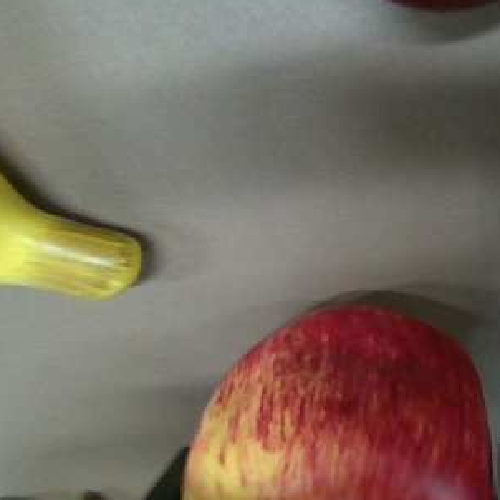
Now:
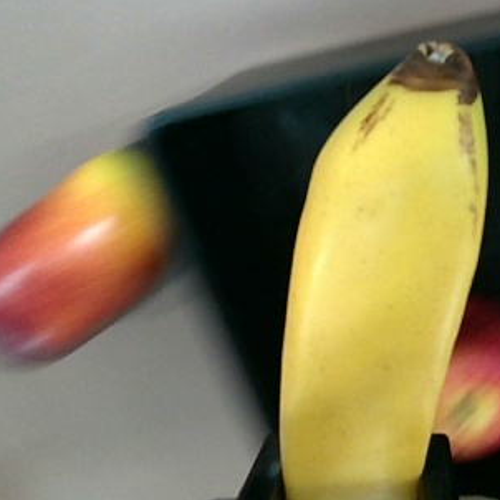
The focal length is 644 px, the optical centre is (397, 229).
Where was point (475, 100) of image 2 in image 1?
moved
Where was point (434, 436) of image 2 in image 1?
on the gripper
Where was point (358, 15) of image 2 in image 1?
out of view
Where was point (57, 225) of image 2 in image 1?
out of view
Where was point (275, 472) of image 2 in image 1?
on the gripper
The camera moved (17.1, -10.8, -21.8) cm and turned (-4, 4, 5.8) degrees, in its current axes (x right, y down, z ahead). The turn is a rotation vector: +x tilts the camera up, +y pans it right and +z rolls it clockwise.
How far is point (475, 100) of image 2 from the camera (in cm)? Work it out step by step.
Same point in image 1: it moved, so can't triangulate
Depth by eye ≈ 14.1 cm
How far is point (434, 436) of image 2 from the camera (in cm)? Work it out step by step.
Same point in image 1: it moves with the camera, so can't triangulate
Depth by eye ≈ 15.6 cm
